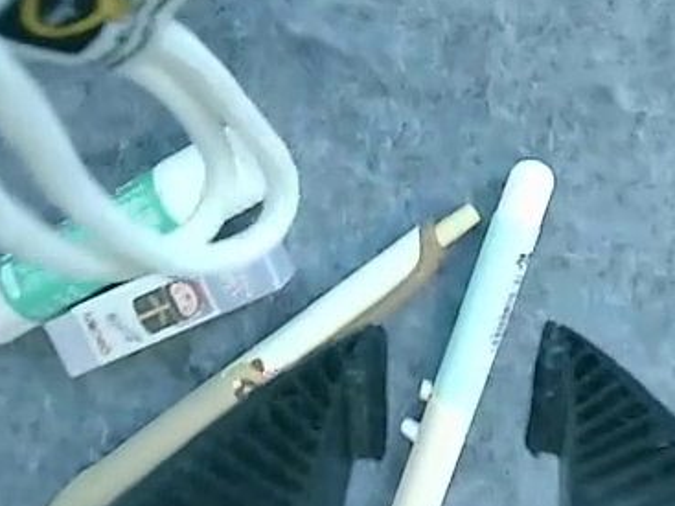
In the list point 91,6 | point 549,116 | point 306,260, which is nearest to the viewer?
point 91,6

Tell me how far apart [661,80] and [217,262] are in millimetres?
117

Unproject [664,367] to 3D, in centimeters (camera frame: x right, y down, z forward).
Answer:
(8.4, 3.0, 20.8)

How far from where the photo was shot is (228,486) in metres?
0.097

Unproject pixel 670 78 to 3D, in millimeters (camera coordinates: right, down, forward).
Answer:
(81, -42, 191)

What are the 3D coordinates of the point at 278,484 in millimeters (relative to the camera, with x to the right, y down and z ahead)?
(-6, 26, 98)

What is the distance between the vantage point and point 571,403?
107mm

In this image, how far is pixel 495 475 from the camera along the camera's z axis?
8.80 inches

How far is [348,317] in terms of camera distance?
21.5 centimetres

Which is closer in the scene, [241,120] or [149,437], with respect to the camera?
[241,120]

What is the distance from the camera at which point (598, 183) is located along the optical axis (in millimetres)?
201

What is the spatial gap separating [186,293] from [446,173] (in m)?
0.071

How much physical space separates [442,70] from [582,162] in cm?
4.2

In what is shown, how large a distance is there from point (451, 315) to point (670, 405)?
0.062 metres

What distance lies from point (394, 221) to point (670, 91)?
76mm

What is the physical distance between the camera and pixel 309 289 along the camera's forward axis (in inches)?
8.71

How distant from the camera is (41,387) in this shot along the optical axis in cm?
24.2

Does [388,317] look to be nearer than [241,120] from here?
No

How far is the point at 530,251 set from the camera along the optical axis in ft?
0.658

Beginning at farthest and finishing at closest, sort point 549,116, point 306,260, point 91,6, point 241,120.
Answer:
point 306,260
point 549,116
point 241,120
point 91,6

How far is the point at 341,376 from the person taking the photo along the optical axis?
0.119m

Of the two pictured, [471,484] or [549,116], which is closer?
[549,116]

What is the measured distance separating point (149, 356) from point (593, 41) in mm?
142
